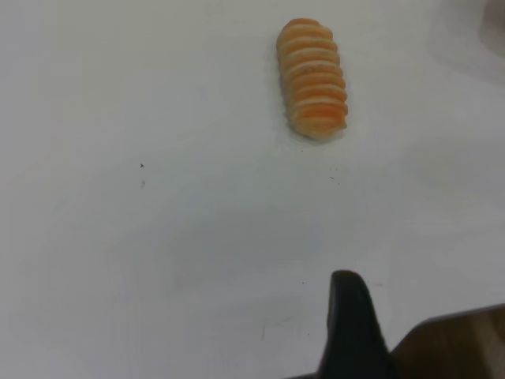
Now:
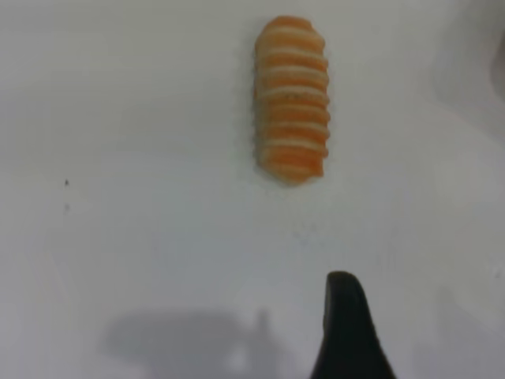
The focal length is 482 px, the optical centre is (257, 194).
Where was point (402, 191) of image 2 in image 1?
[419, 134]
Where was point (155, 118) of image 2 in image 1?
[205, 110]
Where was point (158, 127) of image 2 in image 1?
[209, 116]
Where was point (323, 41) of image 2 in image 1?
[330, 32]
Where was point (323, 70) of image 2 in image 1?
[333, 50]
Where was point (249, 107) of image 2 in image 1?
[278, 92]
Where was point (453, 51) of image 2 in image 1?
[443, 29]
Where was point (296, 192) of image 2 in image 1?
[326, 146]
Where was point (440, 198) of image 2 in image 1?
[454, 135]
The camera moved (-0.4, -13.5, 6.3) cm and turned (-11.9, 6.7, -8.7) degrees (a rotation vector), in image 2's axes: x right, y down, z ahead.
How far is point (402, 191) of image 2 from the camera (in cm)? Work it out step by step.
Same point in image 1: (419, 134)
Lens distortion: small
Without the rotation = (419, 134) rotated by (11.9, -6.7, 8.7) degrees = (379, 54)
Shift in y = 54 - 191 = -137 px
Pixels from centre = 54 - 194 = -140 px
Depth = (focal length × move down - pixels from centre × move ahead) / shift = (482 × (-13.5) - (-140) × 6.3) / (-137) = (-6507 - (-882)) / (-137) = -5625 / (-137) = 41.1 cm
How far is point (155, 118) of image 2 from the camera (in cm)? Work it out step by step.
Same point in image 1: (205, 110)
Lens distortion: small
Without the rotation = (205, 110) rotated by (11.9, -6.7, 8.7) degrees = (164, -13)
Shift in y = -13 - 118 = -131 px
Pixels from centre = -13 - 194 = -207 px
Depth = (focal length × move down - pixels from centre × move ahead) / shift = (482 × (-13.5) - (-207) × 6.3) / (-131) = (-6507 - (-1304.1)) / (-131) = -5202.9 / (-131) = 39.7 cm
